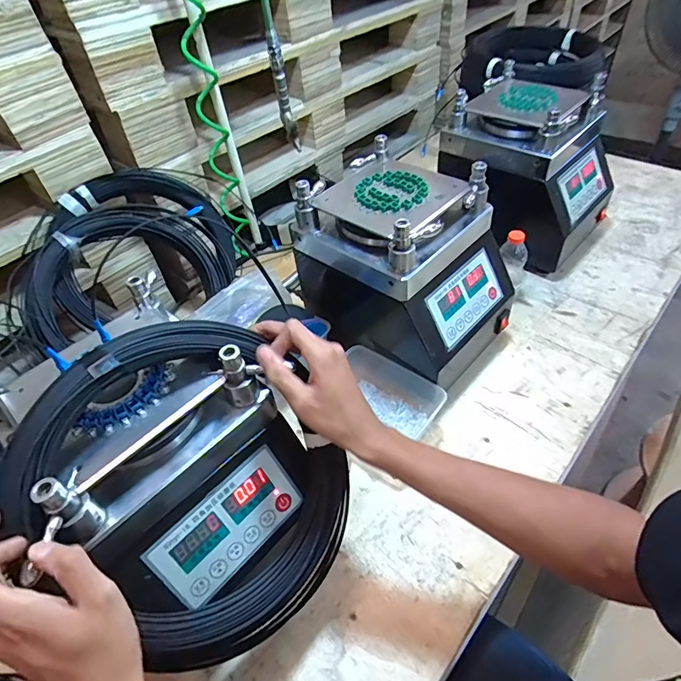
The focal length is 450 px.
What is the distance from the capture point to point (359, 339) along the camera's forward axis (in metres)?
0.753

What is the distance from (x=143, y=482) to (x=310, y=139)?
3.235 ft

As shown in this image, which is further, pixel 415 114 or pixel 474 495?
pixel 415 114

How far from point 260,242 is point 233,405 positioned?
671 millimetres

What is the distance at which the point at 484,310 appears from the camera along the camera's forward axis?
69.0 centimetres

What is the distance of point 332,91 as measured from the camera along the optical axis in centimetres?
112.3

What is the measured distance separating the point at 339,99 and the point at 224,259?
57.2cm

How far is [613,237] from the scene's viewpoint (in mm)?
981

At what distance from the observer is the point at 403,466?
415 mm

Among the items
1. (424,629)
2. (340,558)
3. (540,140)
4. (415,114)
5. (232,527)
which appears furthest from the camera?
(415,114)

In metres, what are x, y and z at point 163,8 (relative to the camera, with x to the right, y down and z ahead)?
(-0.302, -0.566, 0.768)

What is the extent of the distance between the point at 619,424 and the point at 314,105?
1.434 meters

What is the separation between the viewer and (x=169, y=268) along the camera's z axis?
1038 mm

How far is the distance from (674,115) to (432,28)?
3.357ft

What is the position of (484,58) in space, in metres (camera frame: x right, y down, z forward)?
(0.339, -0.666, 1.064)

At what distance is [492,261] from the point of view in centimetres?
69.8

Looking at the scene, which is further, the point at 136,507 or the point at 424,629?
the point at 424,629

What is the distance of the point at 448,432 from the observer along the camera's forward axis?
0.681 m

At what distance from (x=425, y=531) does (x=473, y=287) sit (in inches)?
13.94

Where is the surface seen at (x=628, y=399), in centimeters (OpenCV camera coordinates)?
(103.1, 21.1, 161.4)

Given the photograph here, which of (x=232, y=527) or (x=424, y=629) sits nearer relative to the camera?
(x=232, y=527)

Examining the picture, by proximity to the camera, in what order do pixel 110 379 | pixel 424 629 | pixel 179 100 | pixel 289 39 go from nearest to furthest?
pixel 110 379 → pixel 424 629 → pixel 179 100 → pixel 289 39

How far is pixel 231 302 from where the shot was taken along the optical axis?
0.716 meters
